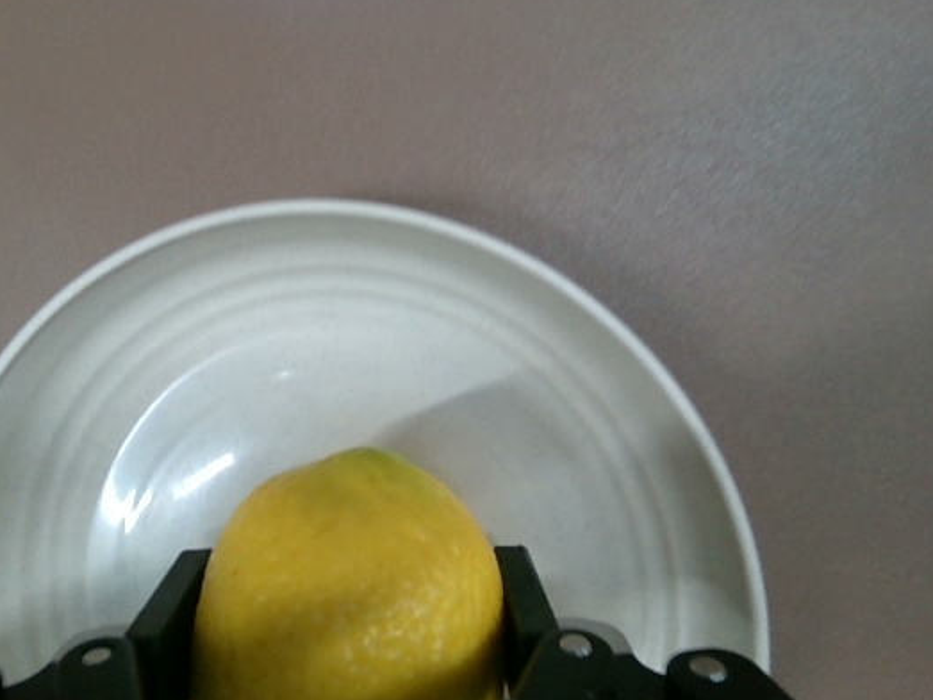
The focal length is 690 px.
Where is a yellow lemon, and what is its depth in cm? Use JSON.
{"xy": [348, 606], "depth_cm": 11.2}
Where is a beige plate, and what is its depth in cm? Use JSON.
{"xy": [327, 318], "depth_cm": 17.3}
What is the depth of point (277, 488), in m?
0.138
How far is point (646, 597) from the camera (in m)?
0.162
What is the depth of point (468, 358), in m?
0.169
